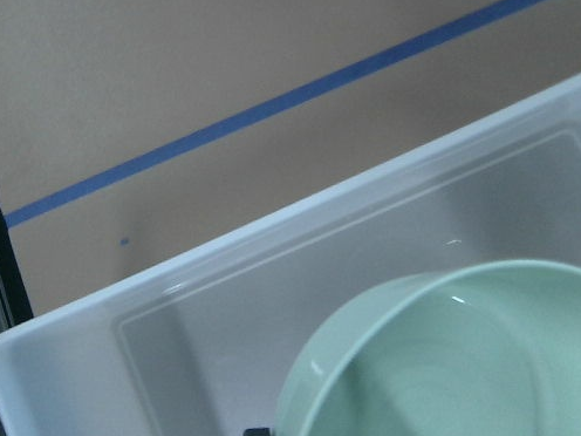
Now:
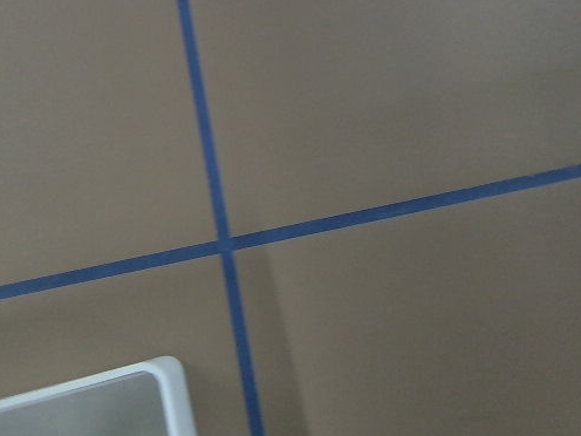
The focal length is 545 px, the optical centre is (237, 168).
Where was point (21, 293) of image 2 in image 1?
[390, 60]
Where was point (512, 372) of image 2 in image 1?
out of view
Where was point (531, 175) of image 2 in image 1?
out of view
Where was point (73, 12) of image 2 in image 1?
out of view
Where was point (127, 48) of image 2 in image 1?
out of view
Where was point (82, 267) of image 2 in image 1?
[464, 11]
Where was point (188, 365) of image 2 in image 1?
out of view
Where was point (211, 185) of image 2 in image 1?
out of view
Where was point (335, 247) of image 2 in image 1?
out of view
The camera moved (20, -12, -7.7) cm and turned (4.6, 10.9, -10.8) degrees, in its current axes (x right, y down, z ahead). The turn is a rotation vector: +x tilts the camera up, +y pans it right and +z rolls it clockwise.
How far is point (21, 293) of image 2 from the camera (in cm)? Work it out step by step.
Match in image 1: (390, 60)
Lens distortion: small
Without the rotation = (390, 60) rotated by (-4.6, -10.9, 10.8) degrees = (295, 127)
Parallax in x = 295 - 21 = 274 px
Pixels from centre = 295 - 237 = 58 px
Depth = (focal length * move right - pixels from centre * move ahead) / parallax = (545 * 20 - 58 * (-7.7)) / 274 = (10900 - (-446.6)) / 274 = 11346.6 / 274 = 41.4 cm
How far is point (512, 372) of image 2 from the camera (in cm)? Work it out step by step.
Match in image 1: out of view, so can't triangulate
Depth ~ 39.3 cm
